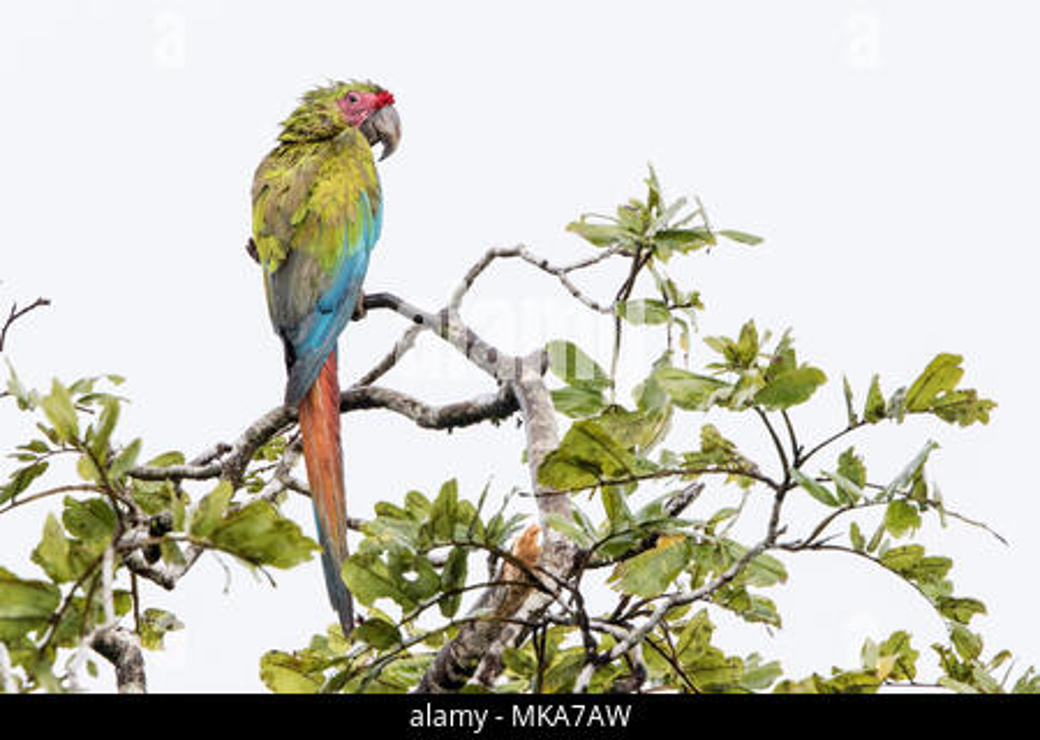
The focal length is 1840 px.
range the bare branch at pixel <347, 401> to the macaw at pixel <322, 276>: 0.27 metres
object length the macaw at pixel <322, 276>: 0.83 metres
